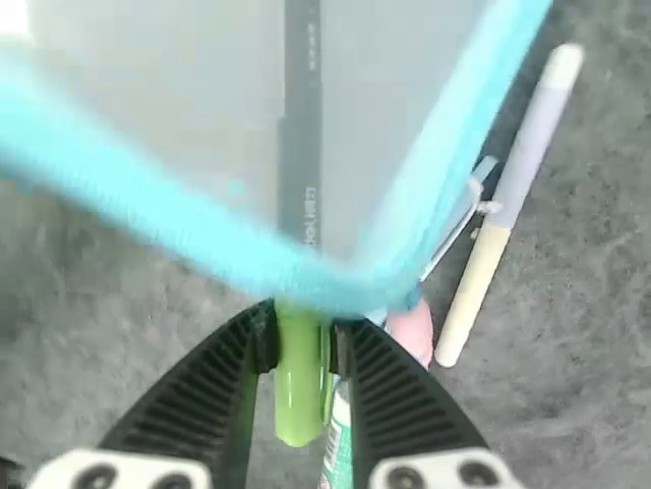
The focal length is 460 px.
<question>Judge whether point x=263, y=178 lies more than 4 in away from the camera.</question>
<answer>yes</answer>
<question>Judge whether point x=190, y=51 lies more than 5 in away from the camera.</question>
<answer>yes</answer>
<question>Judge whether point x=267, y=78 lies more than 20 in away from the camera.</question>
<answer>no</answer>
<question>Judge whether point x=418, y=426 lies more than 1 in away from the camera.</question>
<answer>yes</answer>
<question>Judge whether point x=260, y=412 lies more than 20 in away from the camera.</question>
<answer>no</answer>
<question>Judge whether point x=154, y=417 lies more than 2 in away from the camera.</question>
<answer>yes</answer>
